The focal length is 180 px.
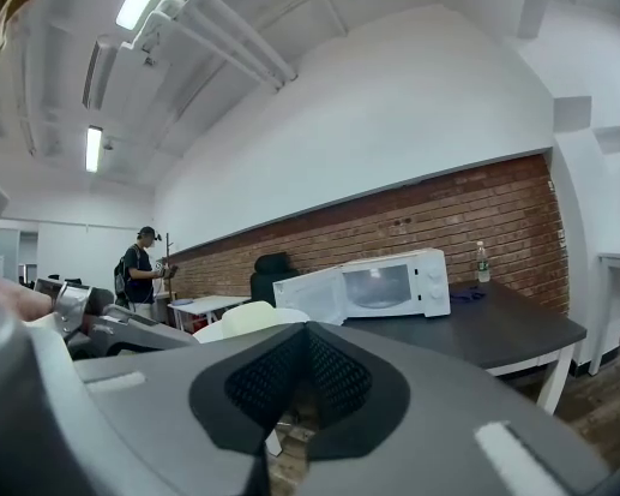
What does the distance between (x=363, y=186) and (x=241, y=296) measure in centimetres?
167.5

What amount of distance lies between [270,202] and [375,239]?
923 mm

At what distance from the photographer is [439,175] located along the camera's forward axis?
0.970 m

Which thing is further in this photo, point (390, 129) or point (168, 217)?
point (168, 217)

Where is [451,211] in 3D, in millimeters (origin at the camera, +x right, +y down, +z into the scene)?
(889, -214, 954)

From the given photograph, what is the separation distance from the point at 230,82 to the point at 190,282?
293.8 cm

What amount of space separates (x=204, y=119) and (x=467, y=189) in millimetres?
3139

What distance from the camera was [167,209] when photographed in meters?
2.937

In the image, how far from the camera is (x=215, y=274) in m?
2.219

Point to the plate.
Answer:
(287, 316)

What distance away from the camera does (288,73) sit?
133.7 centimetres

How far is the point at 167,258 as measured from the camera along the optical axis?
2926 millimetres

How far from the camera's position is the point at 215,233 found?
1.982 meters

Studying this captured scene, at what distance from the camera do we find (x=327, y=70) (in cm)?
118.9

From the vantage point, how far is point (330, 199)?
1236 millimetres

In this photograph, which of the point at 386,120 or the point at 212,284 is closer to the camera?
the point at 386,120

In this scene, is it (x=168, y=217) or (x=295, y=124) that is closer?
(x=295, y=124)

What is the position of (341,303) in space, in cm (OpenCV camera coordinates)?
(13.8, 24.6, 78.6)
